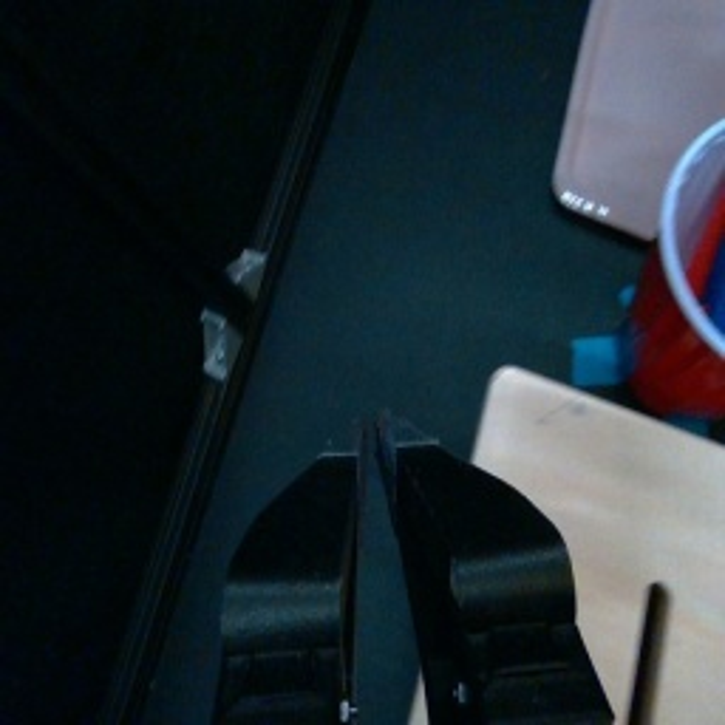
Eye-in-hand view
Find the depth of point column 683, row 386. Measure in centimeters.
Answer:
21.7 cm
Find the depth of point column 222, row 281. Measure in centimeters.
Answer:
30.8 cm
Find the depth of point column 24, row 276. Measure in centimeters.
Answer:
20.2 cm
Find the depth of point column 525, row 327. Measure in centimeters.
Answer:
30.2 cm
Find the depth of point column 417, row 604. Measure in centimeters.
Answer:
10.9 cm
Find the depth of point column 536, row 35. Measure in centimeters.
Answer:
34.3 cm
